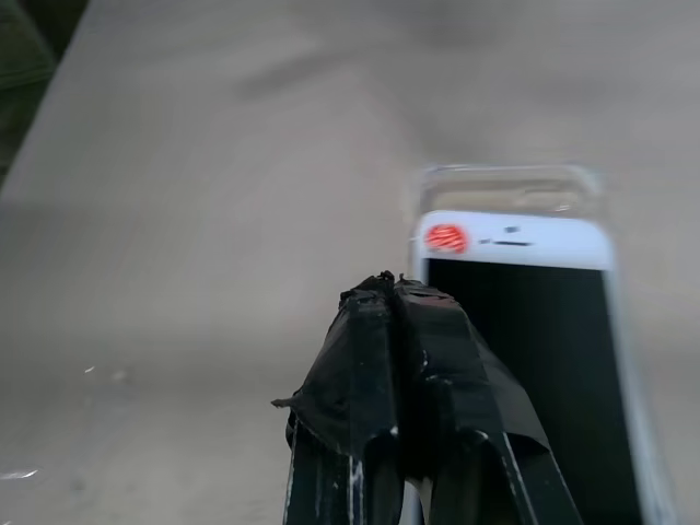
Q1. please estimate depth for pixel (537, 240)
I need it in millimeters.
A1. Roughly 131 mm

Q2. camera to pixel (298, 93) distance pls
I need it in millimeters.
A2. Roughly 175 mm

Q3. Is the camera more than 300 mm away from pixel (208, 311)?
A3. No

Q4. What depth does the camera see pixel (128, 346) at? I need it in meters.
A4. Roughly 0.14 m

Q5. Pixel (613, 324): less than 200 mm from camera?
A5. Yes

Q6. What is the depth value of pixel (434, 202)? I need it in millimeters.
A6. Roughly 147 mm

